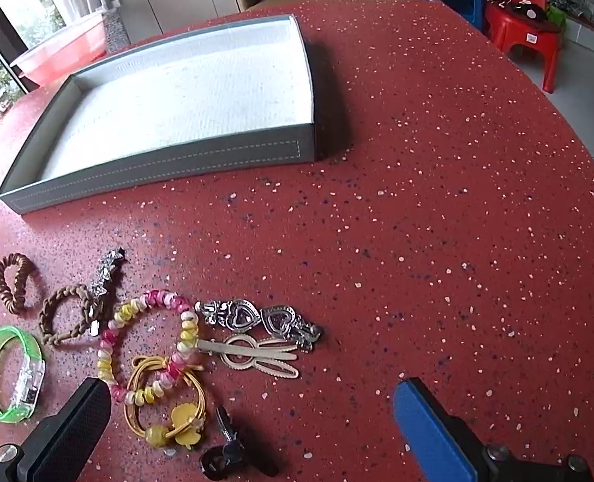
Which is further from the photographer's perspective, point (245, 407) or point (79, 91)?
point (79, 91)

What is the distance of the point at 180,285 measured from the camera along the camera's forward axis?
0.636 ft

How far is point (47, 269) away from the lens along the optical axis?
0.212 metres

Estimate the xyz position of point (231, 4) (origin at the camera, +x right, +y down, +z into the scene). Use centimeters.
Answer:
(-26.6, -117.9, 133.0)

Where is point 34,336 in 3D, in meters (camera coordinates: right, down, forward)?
(-0.190, 0.064, 0.182)

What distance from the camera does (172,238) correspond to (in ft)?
0.700

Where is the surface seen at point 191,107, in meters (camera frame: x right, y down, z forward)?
(-0.093, -0.127, 0.284)

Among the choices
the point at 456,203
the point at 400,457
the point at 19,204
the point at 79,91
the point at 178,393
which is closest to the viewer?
the point at 400,457

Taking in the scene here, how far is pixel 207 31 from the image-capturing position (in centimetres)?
32.2

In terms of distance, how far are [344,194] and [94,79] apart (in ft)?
1.189

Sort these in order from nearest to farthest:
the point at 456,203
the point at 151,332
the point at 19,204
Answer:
1. the point at 151,332
2. the point at 456,203
3. the point at 19,204

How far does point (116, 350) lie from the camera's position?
174 mm

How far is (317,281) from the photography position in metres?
0.190

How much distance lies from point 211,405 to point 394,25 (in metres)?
0.465

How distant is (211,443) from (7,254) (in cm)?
25.7

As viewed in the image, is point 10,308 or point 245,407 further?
point 10,308

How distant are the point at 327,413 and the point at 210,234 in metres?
0.130

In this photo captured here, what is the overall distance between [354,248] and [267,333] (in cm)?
7.1

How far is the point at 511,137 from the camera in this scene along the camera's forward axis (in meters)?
0.248

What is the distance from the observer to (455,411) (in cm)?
14.5

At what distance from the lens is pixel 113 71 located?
0.341m

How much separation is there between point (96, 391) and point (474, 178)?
257mm

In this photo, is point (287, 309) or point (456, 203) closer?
point (287, 309)
